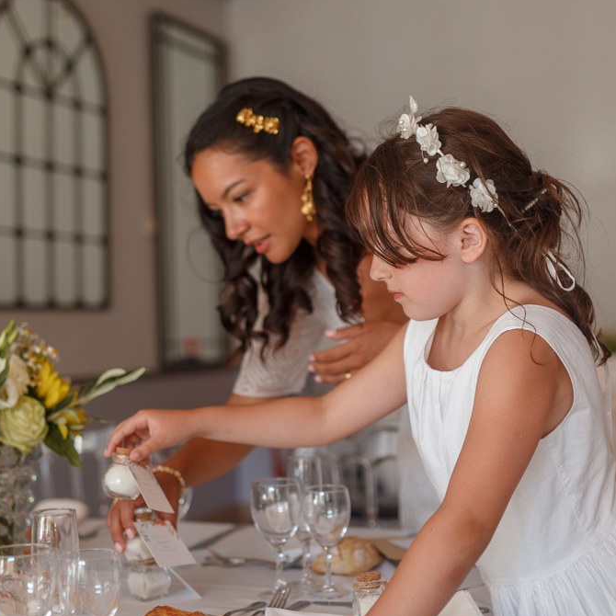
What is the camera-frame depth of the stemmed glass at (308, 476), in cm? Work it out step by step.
Opposite edges: (303, 447), (316, 587)
Physical size across the line of sight: about 21.9 cm
Apparent size = sqrt((316 - 303)^2 + (587 - 447)^2) = 141 px
Focal length: about 990 px
Distance = focal length * physical size / apparent size = 990 * 21.9 / 141 = 153.8 cm
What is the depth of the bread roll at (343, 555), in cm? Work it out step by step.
Opposite edges: (312, 569), (377, 548)
Physical size across the line of sight: about 11.1 cm
Apparent size = sqrt((377 - 312)^2 + (569 - 548)^2) = 68 px
Distance = focal length * physical size / apparent size = 990 * 11.1 / 68 = 161.6 cm
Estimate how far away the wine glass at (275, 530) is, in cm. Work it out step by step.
Opposite edges: (274, 477), (274, 593)
Physical size across the line of sight: about 16.8 cm
Apparent size = 593 - 477 = 116 px
Distance = focal length * physical size / apparent size = 990 * 16.8 / 116 = 143.4 cm
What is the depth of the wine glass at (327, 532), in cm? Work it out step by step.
Opposite edges: (326, 484), (326, 599)
Physical size across the line of sight: about 16.5 cm
Apparent size = 599 - 484 = 115 px
Distance = focal length * physical size / apparent size = 990 * 16.5 / 115 = 142.0 cm
